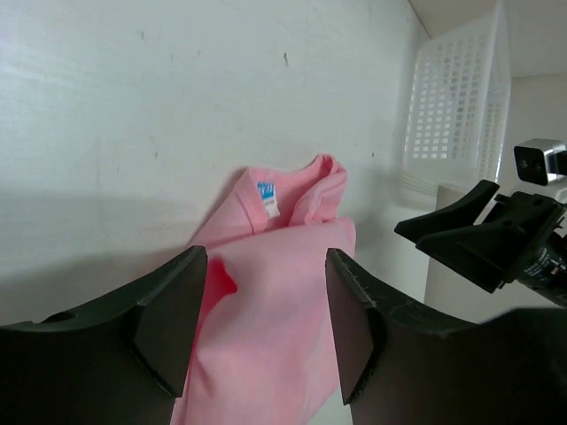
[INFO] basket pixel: column 452, row 97
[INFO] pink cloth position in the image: column 266, row 310
